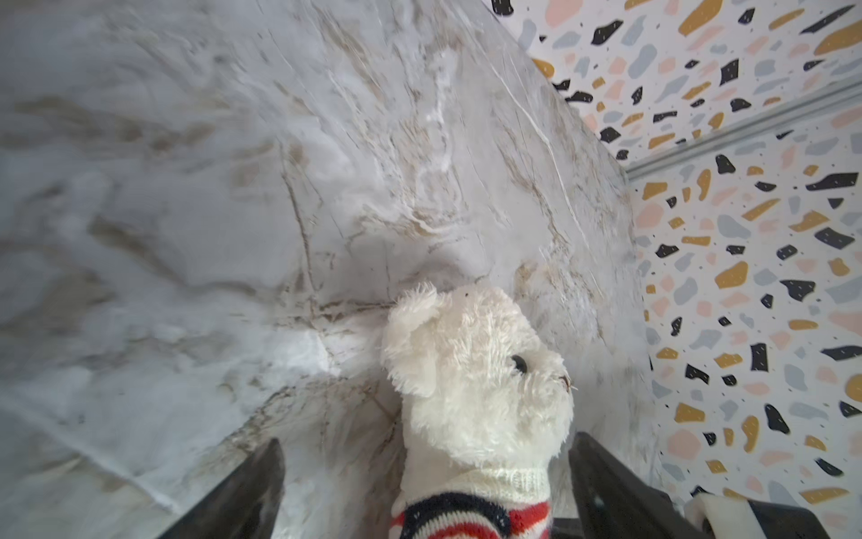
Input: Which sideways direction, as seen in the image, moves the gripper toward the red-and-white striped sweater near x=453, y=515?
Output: right
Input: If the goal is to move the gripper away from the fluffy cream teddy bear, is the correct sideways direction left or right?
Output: left
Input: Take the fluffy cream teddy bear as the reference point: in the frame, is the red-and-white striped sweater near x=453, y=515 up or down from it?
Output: down
